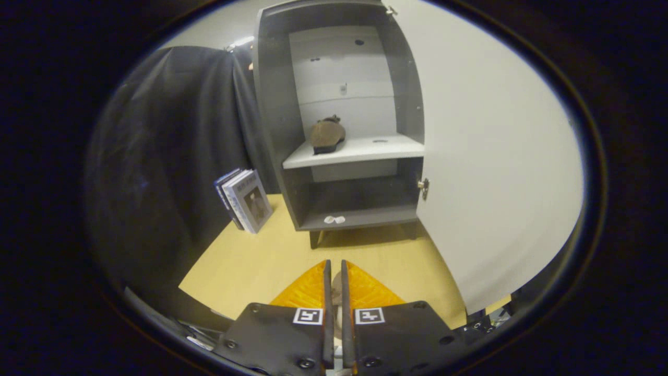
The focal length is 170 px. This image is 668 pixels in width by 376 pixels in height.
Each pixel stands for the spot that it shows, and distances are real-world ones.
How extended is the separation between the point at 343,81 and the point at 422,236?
0.68m

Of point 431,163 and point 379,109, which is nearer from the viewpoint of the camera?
point 431,163

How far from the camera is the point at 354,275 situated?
0.371 feet

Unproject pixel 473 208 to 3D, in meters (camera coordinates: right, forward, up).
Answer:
(0.208, 0.204, -0.024)

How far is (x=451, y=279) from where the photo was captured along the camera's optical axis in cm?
33.6

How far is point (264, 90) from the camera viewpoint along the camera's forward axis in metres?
0.26

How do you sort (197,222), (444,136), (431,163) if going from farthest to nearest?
(197,222), (431,163), (444,136)

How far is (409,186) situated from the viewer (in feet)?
1.84

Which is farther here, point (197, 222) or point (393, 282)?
point (197, 222)

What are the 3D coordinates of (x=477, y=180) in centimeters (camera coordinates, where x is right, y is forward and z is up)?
(20.1, 18.7, 2.4)

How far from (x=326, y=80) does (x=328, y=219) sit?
544 millimetres

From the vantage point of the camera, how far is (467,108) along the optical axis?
0.16 meters

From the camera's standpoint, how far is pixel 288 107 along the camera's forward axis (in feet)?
1.36

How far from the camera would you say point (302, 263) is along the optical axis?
1.555ft

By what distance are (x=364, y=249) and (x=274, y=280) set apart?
296 millimetres

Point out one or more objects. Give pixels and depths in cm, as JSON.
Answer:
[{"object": "grey shoe cabinet", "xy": [271, 104], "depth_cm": 30.2}]

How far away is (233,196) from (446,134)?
2.061 ft

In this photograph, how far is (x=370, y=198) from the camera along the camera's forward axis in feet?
1.86
